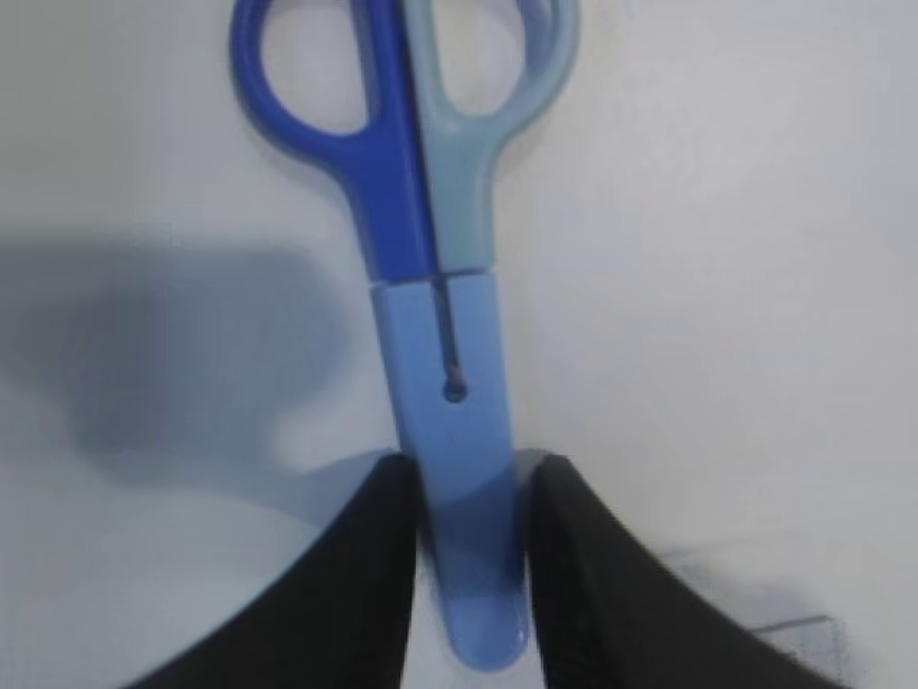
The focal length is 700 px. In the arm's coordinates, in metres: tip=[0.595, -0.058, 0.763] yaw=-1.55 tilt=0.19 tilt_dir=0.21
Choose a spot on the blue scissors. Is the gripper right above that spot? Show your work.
Blue scissors: at (416, 172)
Where the gripper would land: (472, 507)
Offset right in the picture ≈ -0.009 m
Offset up in the picture ≈ 0.055 m
Picture right, in the arm's axes = (cos(yaw), sin(yaw)) = (cos(-1.55), sin(-1.55)) = (0.021, -1.000)
Picture up, in the arm's axes = (-sin(yaw), cos(yaw)) = (1.000, 0.021)
Move = offset right · picture right + offset up · picture up = -0.009 · (0.021, -1.000) + 0.055 · (1.000, 0.021) = (0.055, 0.010) m
New position = tip + move = (0.595, -0.058) + (0.055, 0.010) = (0.650, -0.048) m
Distance to move = √(0.055² + 0.010²) = 0.056 m
Lined up (within 0.02 m)? 0.056 ≥ 0.02, so no
